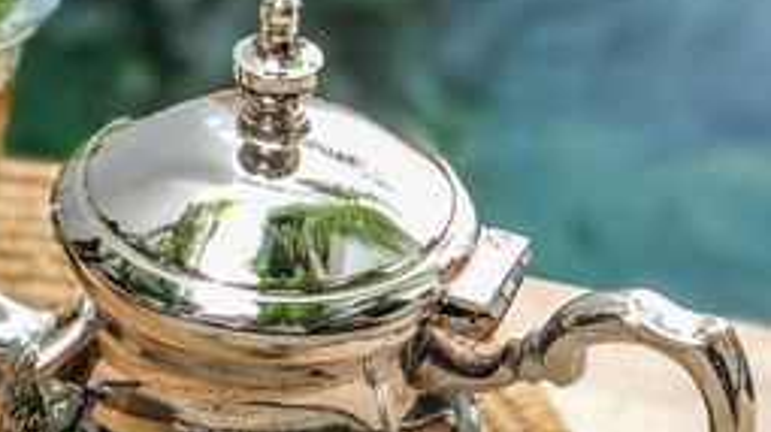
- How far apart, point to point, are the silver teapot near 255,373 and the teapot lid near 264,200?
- That's roughly 1.2 inches.
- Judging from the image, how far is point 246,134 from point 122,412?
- approx 2.1 inches
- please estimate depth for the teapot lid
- Somewhere near 28.0 inches.
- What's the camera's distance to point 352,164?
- 28.3 inches, roughly.
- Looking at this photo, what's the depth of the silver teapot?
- Somewhere near 28.2 inches.
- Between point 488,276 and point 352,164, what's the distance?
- It's about 1.2 inches.
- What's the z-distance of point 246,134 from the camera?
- That's 28.3 inches.
